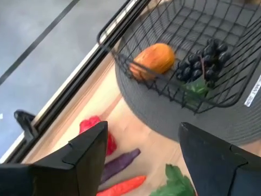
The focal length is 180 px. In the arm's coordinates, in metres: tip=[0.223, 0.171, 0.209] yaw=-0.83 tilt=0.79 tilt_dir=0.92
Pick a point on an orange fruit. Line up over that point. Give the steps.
Orange fruit: at (154, 59)
Where the gripper would land: (159, 161)
Gap right in the picture ≈ 0.004 m
Gap up in the picture ≈ 0.173 m
Picture right, in the arm's axes = (cos(yaw), sin(yaw)) = (cos(-0.83), sin(-0.83)) = (0.675, -0.738)
Picture up, in the arm's axes = (-sin(yaw), cos(yaw)) = (0.738, 0.675)
Move = gap right × picture right + gap up × picture up = 0.004 × (0.675, -0.738) + 0.173 × (0.738, 0.675) = (0.130, 0.114) m
Target = tip + move = (0.223, 0.171) + (0.130, 0.114) = (0.353, 0.285) m
Length of the move = √(0.130² + 0.114²) = 0.173 m
Lined up already (within 0.02 m)? 0.173 ≥ 0.02, so no
